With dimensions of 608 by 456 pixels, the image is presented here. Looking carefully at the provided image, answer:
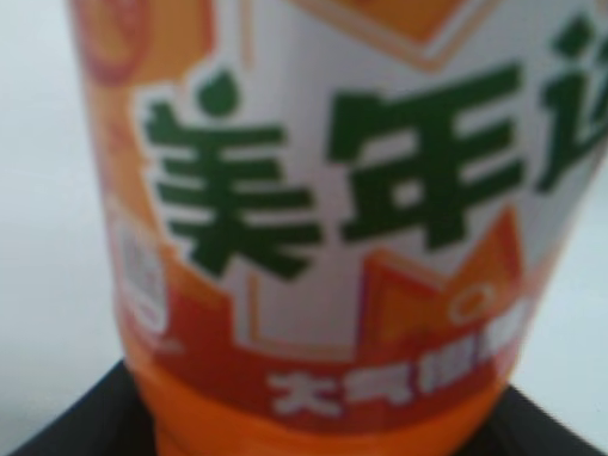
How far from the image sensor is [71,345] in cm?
21.5

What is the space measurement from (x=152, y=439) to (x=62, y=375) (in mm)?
121

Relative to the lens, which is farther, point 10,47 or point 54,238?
point 10,47

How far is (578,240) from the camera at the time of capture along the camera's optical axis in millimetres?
277

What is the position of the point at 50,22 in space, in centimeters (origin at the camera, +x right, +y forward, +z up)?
(-19.2, 43.6, 15.6)

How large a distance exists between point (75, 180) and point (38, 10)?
9.42 inches

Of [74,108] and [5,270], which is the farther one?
[74,108]

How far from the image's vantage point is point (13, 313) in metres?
0.225

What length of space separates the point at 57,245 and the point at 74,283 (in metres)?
0.026

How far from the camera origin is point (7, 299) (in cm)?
23.0

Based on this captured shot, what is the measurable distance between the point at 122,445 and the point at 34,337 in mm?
151

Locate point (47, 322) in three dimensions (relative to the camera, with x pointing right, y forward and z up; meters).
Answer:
(-0.097, 0.222, -0.036)

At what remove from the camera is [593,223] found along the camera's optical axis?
28.7cm

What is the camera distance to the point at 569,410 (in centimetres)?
20.9

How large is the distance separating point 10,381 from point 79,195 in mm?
106

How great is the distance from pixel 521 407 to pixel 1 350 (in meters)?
0.187

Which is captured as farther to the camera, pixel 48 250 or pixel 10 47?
pixel 10 47

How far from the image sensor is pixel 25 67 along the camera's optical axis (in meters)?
0.380

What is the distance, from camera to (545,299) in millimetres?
247

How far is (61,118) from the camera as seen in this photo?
33.4 centimetres

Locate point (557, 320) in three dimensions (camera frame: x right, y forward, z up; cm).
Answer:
(10.0, 23.9, -3.6)
